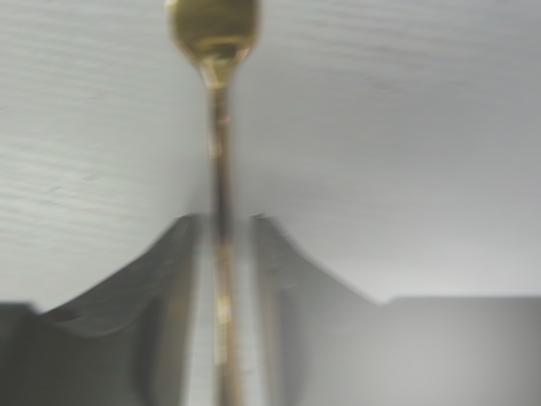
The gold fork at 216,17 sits 6.3 centimeters from the gripper's fingertips.
